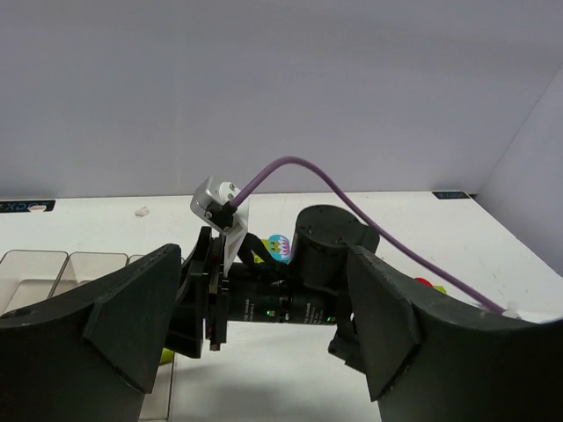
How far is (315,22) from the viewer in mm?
563

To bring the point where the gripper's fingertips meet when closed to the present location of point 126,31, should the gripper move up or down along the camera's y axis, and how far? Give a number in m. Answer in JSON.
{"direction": "up", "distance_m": 0.286}

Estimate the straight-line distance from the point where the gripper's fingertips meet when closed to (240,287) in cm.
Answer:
16.9

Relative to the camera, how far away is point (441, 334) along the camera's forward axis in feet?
0.210

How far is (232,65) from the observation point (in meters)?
0.575

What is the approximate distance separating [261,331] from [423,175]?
0.607 metres

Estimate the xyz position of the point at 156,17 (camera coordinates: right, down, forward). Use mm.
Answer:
(-174, -289, 500)

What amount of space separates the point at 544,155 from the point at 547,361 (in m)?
0.978

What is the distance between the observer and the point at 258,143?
2.258 feet

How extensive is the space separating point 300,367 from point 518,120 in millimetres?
800

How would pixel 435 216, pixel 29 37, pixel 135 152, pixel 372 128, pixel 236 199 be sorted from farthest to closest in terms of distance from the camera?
pixel 435 216 > pixel 372 128 > pixel 135 152 > pixel 29 37 > pixel 236 199

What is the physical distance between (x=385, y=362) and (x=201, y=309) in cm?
22.1

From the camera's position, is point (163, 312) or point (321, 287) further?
point (321, 287)

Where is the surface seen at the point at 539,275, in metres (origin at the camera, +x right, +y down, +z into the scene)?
(0.552, 0.128, 0.711)

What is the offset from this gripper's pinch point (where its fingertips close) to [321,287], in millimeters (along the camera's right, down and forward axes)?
(45, 45, 144)

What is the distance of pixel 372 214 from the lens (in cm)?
78.1

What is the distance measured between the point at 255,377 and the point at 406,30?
0.625m

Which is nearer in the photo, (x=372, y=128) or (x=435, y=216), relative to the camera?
(x=372, y=128)

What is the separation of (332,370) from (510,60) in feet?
2.354

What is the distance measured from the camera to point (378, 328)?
103 millimetres

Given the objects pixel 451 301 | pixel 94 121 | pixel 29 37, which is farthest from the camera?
pixel 94 121

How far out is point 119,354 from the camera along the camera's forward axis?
0.093 meters

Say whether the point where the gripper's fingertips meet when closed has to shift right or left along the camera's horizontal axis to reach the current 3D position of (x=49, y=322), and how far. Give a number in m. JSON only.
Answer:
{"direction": "left", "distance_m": 0.039}

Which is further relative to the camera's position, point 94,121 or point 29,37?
point 94,121

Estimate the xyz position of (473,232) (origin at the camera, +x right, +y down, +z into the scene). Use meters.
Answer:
(0.461, 0.042, 0.795)

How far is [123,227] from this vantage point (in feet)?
2.034

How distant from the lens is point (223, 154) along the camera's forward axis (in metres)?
0.683
